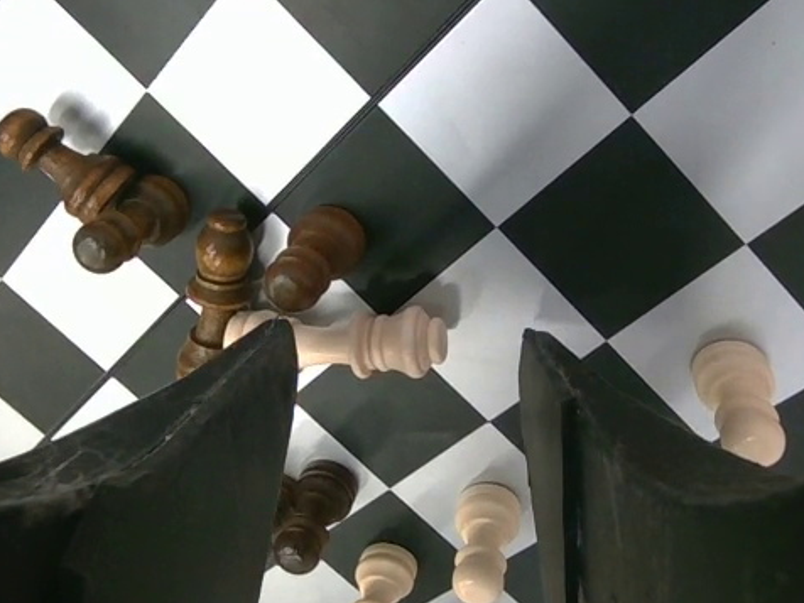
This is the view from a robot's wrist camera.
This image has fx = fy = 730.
Operator: whats the distance to the board at (602, 59) from the gripper fingers
(in millimeters)
Robot: 67
